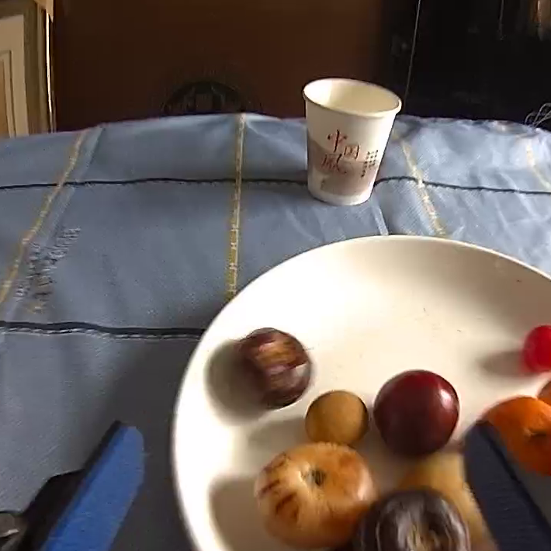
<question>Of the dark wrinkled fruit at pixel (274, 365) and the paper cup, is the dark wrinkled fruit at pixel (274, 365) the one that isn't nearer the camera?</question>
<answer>no</answer>
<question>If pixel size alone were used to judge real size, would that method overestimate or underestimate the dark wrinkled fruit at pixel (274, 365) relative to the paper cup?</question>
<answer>overestimate</answer>
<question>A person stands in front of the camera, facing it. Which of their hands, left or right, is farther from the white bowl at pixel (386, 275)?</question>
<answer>right</answer>
